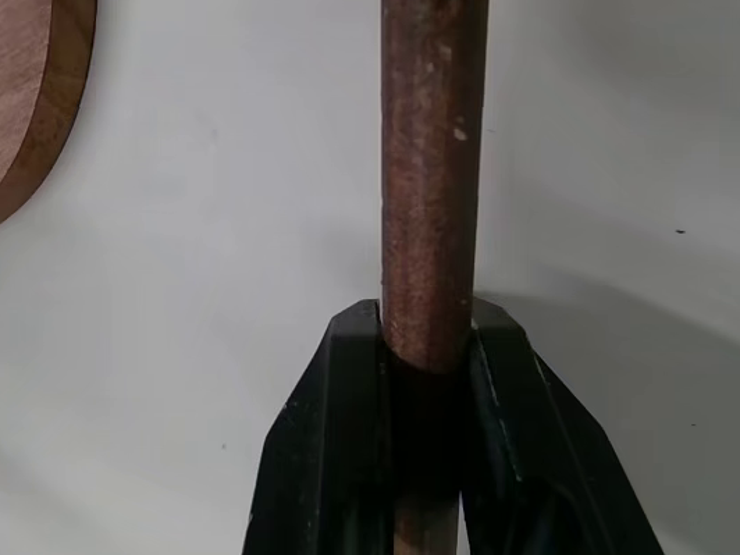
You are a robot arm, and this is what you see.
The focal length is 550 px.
Question: how far away is the point at (655, 64) from the camera in this shot
(Unit: mm) Use a full sentence.
Answer: Looking through the camera, the point at (655, 64) is about 84 mm away.

Question: Checking: how far is the point at (548, 270) from my camera right now? (Unit: mm) Use a full sentence.
Answer: The camera's distance to the point at (548, 270) comes out to 97 mm.

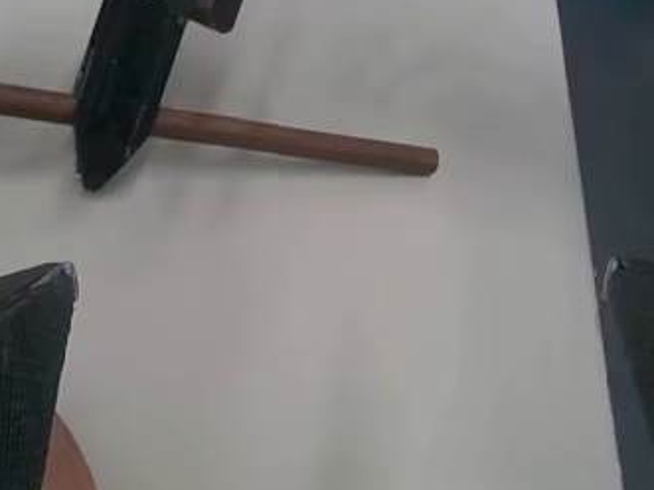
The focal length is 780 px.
Question: how far away is the point at (388, 485) from the camera in this shot
(Unit: mm) Use a full sentence.
Answer: Looking through the camera, the point at (388, 485) is about 217 mm away.

Question: Checking: how far is the point at (516, 348) from my camera right now? (Unit: mm) Use a full sentence.
Answer: The camera's distance to the point at (516, 348) comes out to 265 mm.

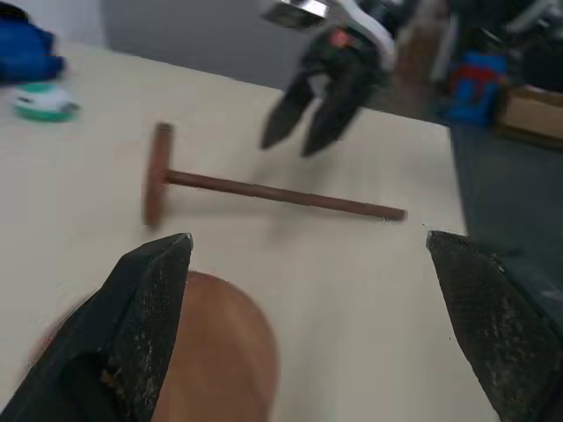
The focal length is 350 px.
Question: how far away is the point at (212, 403) from the camera in this shot
(Unit: mm) Use a full sentence.
Answer: Looking through the camera, the point at (212, 403) is about 184 mm away.

Question: Checking: how far is the point at (500, 36) from my camera right now? (Unit: mm) Use a full sentence.
Answer: The camera's distance to the point at (500, 36) comes out to 304 mm.

